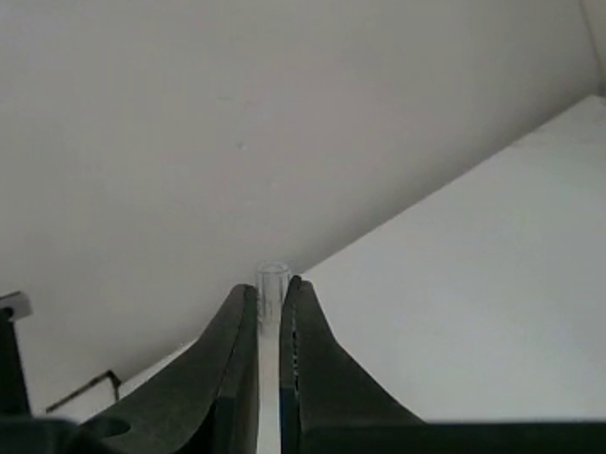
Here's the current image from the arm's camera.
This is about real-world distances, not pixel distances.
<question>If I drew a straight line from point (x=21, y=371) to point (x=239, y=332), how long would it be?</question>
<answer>20.2 cm</answer>
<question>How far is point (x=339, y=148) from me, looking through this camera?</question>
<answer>80.8 cm</answer>
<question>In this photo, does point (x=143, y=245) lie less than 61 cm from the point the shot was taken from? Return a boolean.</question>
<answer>false</answer>
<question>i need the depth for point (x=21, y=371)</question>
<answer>27.7 cm</answer>
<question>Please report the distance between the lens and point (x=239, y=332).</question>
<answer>11.1 cm</answer>
